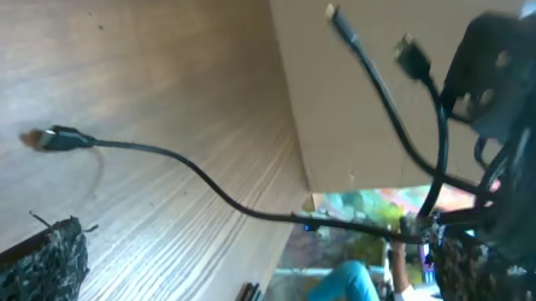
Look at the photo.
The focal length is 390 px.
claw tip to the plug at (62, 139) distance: 293 mm.
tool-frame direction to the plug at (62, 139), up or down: Down.
